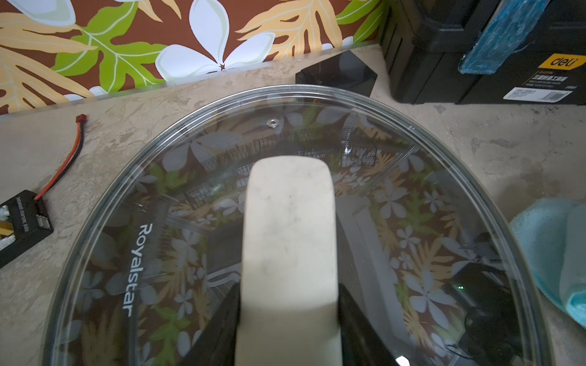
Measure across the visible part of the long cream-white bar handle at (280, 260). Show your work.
True span: about 3.9 cm
Endpoints: (241, 260), (337, 260)
Span in pixels = 337 - 241 = 96 px
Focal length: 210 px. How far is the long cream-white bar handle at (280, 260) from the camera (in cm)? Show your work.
Depth = focal length * true span / span in pixels = 210 * 3.9 / 96 = 8.5 cm
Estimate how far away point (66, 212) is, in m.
0.268
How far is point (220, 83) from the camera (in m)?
0.372
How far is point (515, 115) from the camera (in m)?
0.316
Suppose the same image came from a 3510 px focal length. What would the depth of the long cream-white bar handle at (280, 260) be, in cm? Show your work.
Depth = focal length * true span / span in pixels = 3510 * 3.9 / 96 = 142.6 cm
